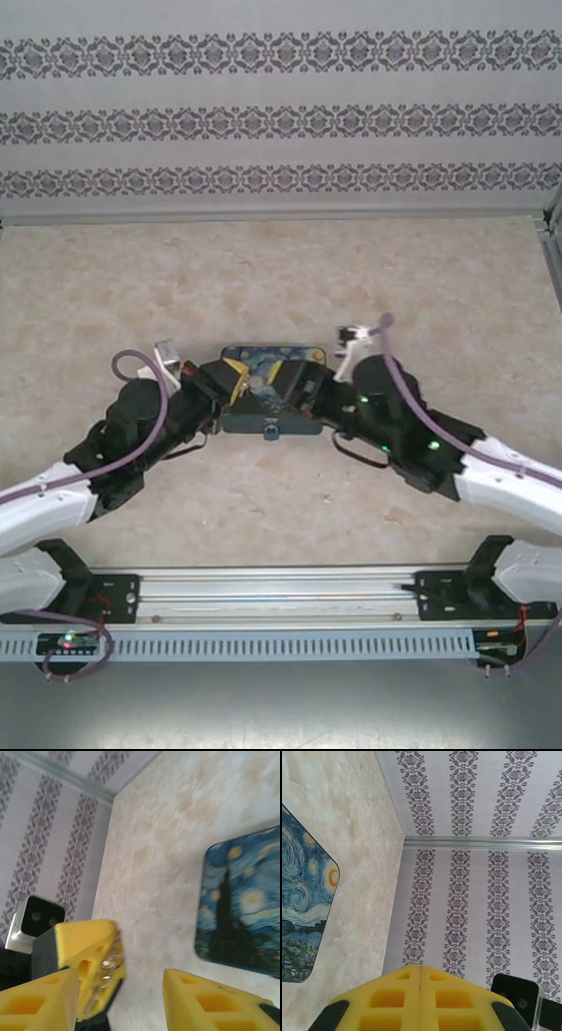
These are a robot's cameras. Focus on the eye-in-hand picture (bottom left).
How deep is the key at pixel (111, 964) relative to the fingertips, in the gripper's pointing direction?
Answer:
Approximately 42 millimetres.
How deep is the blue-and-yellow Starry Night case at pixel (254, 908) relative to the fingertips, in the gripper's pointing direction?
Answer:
Approximately 106 millimetres.
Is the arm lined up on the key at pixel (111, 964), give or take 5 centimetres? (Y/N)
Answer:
Y.
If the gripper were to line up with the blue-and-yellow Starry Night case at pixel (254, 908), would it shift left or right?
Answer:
For the blue-and-yellow Starry Night case at pixel (254, 908), it's right.
